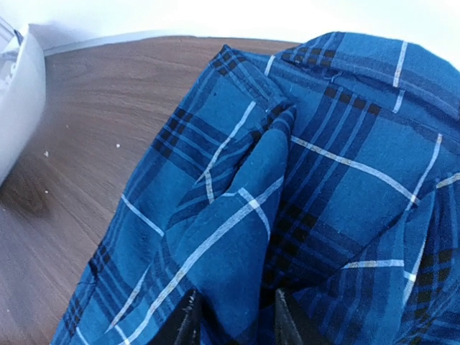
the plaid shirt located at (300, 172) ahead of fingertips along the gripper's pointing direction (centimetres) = 6.5
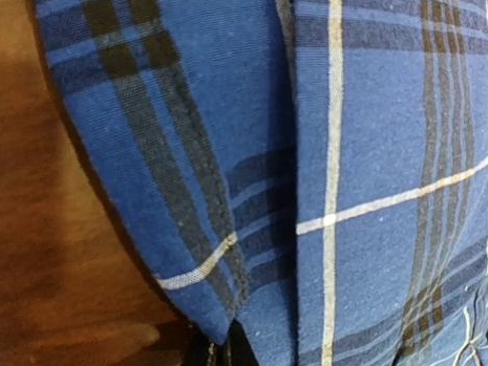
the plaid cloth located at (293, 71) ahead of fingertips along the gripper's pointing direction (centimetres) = 2.0
